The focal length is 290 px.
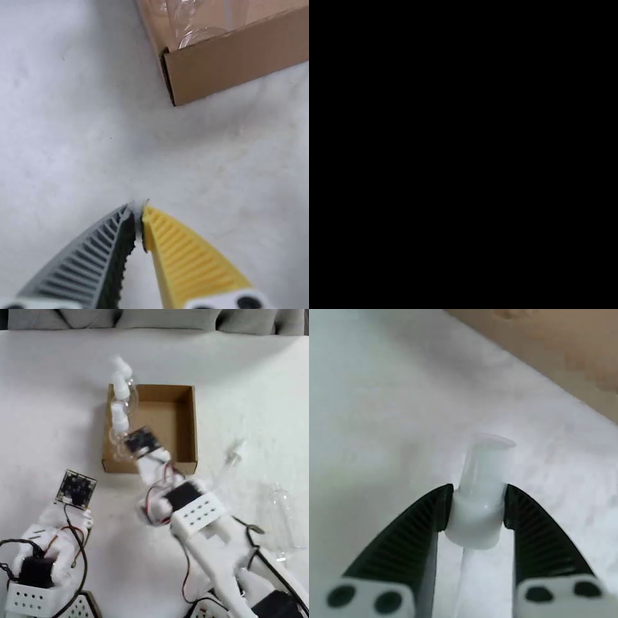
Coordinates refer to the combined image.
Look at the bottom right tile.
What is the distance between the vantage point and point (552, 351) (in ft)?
0.537

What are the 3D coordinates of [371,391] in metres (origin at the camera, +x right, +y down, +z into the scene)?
(-0.054, -0.043, 0.177)

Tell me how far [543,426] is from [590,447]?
0.031 m

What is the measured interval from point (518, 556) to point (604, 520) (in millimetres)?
104

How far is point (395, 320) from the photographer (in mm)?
172

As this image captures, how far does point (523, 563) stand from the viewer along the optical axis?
0.090 metres

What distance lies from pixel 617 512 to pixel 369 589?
0.151 metres

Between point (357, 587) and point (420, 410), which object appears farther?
point (420, 410)

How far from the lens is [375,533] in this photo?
18.5cm

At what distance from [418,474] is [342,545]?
0.065m

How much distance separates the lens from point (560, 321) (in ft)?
0.537

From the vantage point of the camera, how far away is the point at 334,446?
0.182 meters

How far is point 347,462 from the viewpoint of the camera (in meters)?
0.182

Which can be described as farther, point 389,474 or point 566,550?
point 389,474

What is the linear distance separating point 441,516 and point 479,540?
23mm

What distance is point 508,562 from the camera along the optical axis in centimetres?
17.9

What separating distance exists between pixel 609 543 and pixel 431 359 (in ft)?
0.509

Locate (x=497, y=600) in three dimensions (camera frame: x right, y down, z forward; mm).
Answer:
(21, 87, 182)

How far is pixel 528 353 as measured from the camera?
0.537 feet

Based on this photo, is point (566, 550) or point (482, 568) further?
point (482, 568)

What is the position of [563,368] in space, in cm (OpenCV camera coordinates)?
(5.6, -5.3, 15.9)
